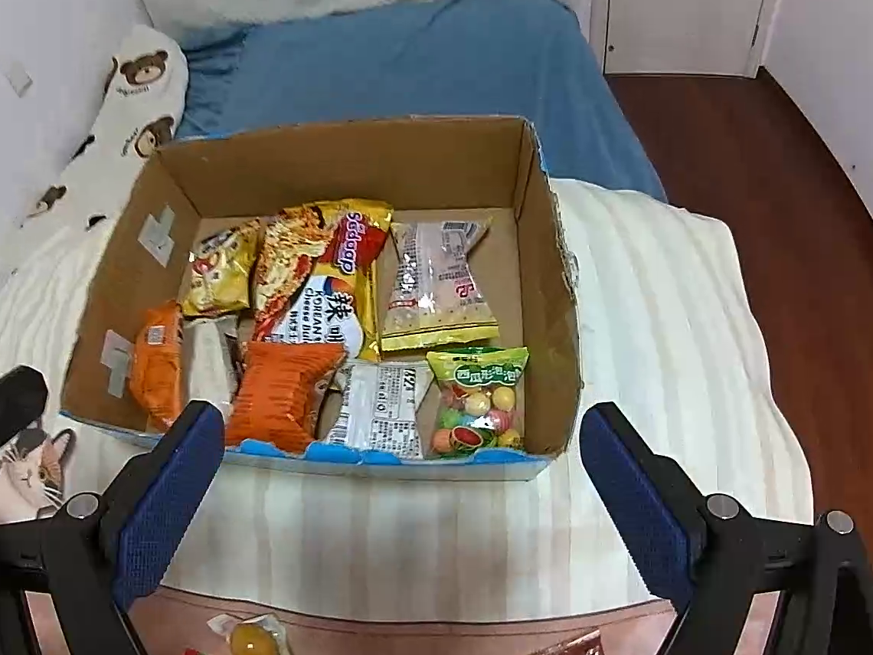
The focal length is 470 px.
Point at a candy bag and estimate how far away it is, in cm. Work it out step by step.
Pixel: (439, 306)
Edges: (428, 222), (440, 345)
Span in the image = sqrt((440 - 428)^2 + (345 - 222)^2) = 124 px
Real span ≈ 9.5 cm
Depth = focal length * real span / span in the image = 470 * 9.5 / 124 = 36.0 cm
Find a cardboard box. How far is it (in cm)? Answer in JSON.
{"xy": [435, 168], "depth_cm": 38.3}
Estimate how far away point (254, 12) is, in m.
1.456
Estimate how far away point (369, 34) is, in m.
1.312
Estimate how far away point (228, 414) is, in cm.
32.0
